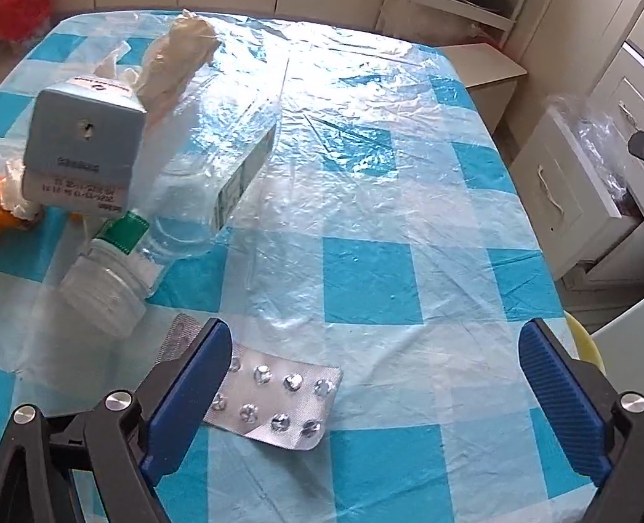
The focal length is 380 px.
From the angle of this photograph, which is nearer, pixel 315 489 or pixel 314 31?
pixel 315 489

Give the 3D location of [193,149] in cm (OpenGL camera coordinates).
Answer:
(-9.3, 7.6, -25.0)

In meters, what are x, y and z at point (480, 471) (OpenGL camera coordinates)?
(0.075, -0.109, -0.159)

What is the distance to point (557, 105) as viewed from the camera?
2.080ft

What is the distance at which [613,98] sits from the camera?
1.871 feet

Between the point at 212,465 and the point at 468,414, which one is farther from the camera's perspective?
the point at 468,414

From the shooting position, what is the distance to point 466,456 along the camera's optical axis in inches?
6.44

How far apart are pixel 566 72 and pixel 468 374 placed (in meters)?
0.903

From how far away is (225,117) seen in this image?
27.3 cm

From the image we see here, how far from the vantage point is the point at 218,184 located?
17.7 cm

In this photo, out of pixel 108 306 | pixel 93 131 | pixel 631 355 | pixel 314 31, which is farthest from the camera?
pixel 631 355

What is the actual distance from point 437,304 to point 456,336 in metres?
0.022

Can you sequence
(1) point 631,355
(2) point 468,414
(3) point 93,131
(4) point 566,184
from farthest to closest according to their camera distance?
1. (4) point 566,184
2. (1) point 631,355
3. (2) point 468,414
4. (3) point 93,131

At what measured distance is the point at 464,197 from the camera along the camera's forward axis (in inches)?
10.51

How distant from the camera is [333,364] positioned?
186 mm

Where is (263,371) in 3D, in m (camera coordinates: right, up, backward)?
(-0.029, -0.053, -0.178)

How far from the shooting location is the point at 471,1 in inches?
34.34

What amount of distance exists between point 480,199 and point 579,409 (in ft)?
0.739

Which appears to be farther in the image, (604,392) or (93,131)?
(93,131)

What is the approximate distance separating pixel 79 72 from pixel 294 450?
1.180 feet

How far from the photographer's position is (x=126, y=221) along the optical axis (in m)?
0.155

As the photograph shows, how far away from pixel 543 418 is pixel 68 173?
10.05 inches

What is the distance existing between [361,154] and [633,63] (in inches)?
27.79
